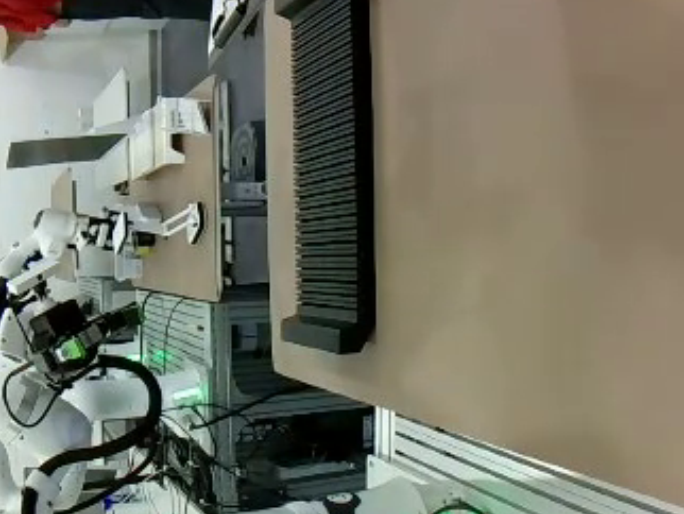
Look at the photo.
Give the depth of the surface at (334, 39) relative to the camera.
A: 0.92 m
B: 3.05 m
C: 5.55 m
D: 1.67 m
Answer: A
Tell me the distance between the surface at (132, 502) and the surface at (334, 39).
A: 1.43 m
B: 2.29 m
Answer: B
Checking: how far is the surface at (211, 311) from the surface at (672, 107)?
A: 2.42 m
B: 3.54 m
C: 1.66 m
Answer: C
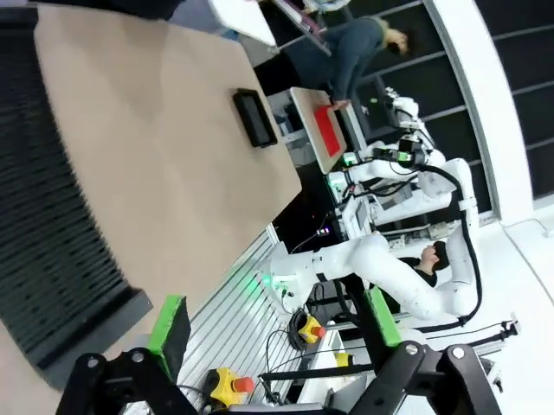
Give the depth of the surface at (385, 283) relative to the camera.
A: 1.42 m
B: 0.88 m
Answer: B
Tell me the distance between the surface at (492, 115) and the surface at (37, 342).
A: 5.11 m
B: 10.57 m
Answer: A
Checking: how far is the surface at (338, 192) from the surface at (282, 205)?
A: 0.63 m
B: 2.30 m
C: 4.39 m
D: 1.20 m
Answer: D
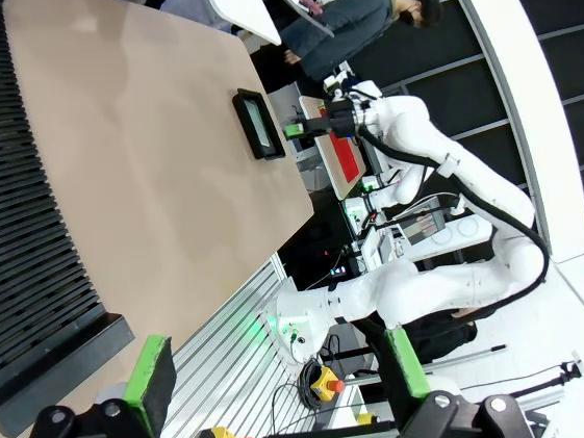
Give the depth of the surface at (221, 213) relative to the camera.
A: 1.01 m
B: 0.68 m
Answer: B
Tell me the distance between the surface at (491, 125) and the surface at (105, 123).
A: 2.55 m
B: 4.79 m
Answer: B
Checking: how far is the surface at (530, 88) from the surface at (480, 364)?
A: 3.28 m
B: 1.58 m
C: 0.76 m
Answer: A
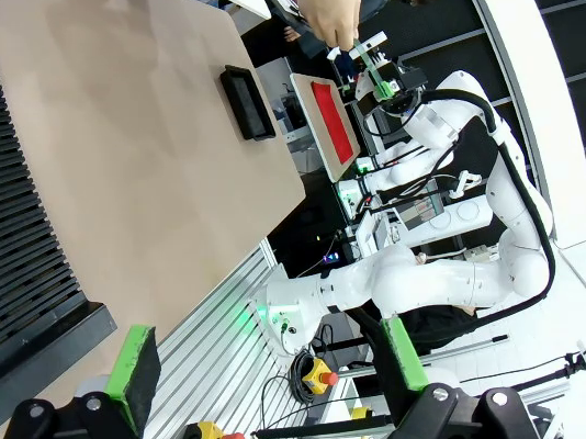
Give the depth of the surface at (312, 228) relative to the camera.
A: 0.64 m
B: 1.48 m
C: 0.98 m
D: 2.25 m
Answer: D
Tell me the distance between the surface at (265, 102) and the surface at (312, 228).
A: 0.83 m
B: 1.26 m
Answer: B
Checking: how far is the surface at (157, 56) from the surface at (351, 171)?
A: 2.02 m
B: 0.99 m
Answer: A
